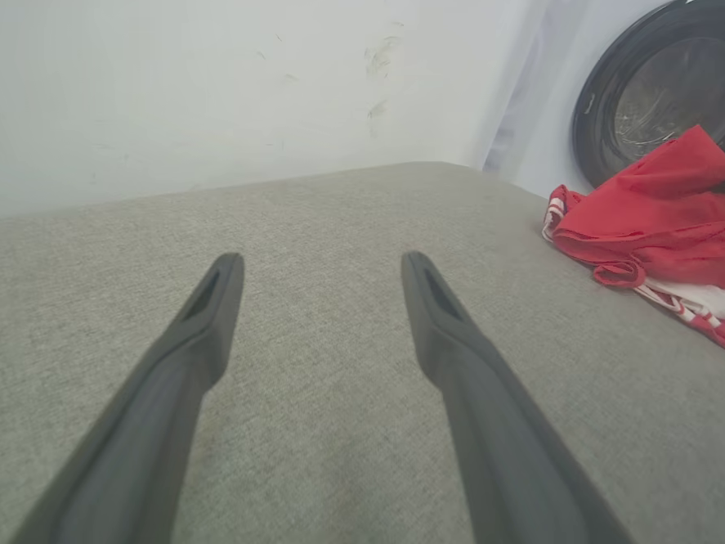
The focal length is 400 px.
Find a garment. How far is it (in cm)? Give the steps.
Location: (682, 242)
Endpoints: (638, 293), (716, 145)
Apparent size = sqrt((716 - 638)^2 + (293 - 145)^2) = 167 px
Physical size: about 13.2 cm
Depth = focal length * physical size / apparent size = 400 * 13.2 / 167 = 31.6 cm
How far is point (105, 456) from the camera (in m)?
0.058
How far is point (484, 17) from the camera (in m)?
0.809
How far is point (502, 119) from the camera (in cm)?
106.9
